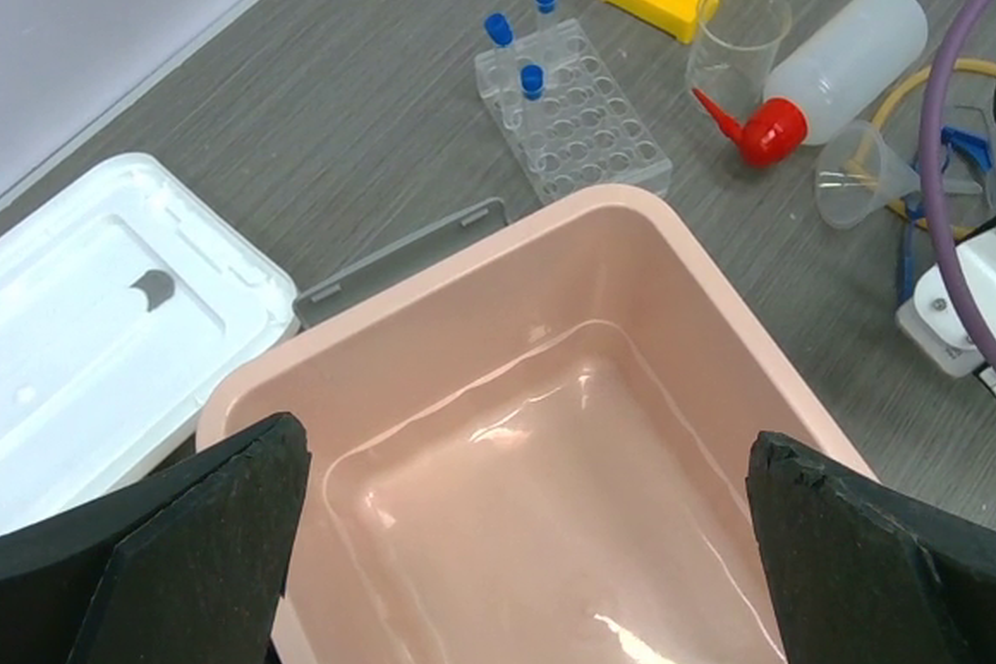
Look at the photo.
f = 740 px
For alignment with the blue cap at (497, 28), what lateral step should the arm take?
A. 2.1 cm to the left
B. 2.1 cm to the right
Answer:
A
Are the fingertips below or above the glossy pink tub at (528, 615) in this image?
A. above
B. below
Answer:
A
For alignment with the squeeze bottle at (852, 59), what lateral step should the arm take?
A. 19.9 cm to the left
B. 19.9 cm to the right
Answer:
B
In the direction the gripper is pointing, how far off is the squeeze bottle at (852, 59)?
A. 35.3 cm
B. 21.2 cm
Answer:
A
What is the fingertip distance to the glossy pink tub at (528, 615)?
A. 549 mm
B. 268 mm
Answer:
B
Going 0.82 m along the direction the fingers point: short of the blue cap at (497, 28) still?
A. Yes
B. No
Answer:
B
